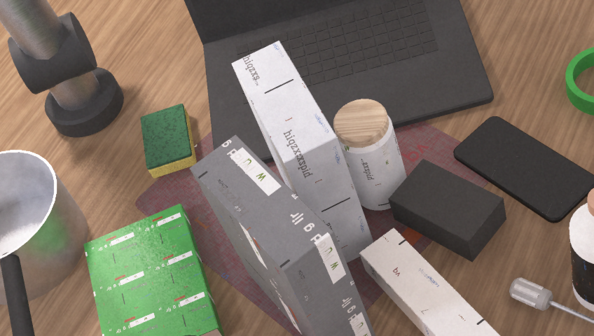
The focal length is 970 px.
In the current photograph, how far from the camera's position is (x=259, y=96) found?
100.3cm

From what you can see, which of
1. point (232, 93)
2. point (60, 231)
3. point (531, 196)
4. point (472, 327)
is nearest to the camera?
point (472, 327)

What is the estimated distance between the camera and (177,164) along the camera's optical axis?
48.67 inches

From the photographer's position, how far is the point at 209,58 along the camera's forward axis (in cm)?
134.4

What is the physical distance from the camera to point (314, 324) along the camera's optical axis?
3.088 ft

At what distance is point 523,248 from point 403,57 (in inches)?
12.76

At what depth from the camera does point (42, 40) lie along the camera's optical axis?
1208 mm

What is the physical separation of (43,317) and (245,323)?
0.259 meters

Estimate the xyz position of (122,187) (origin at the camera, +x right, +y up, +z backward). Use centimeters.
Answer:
(-22.7, -2.6, -125.5)

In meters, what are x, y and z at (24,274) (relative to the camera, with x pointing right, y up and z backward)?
(-0.322, -0.125, -1.141)

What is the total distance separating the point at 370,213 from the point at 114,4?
600 millimetres

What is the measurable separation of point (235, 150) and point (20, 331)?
0.298m

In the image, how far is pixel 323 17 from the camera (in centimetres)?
133.6

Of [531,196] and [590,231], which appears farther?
[531,196]

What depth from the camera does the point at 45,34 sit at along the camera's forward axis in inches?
47.42

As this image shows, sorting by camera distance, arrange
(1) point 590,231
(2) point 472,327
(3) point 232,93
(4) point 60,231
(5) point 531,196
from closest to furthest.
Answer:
(1) point 590,231
(2) point 472,327
(5) point 531,196
(4) point 60,231
(3) point 232,93

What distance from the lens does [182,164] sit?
1.238 m

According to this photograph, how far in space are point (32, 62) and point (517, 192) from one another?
62.6 centimetres

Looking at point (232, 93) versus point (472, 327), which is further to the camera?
point (232, 93)

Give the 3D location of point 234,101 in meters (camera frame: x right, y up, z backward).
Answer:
(-0.083, 0.089, -1.282)

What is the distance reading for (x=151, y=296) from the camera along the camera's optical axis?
1108 mm

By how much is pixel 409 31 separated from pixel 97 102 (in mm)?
431
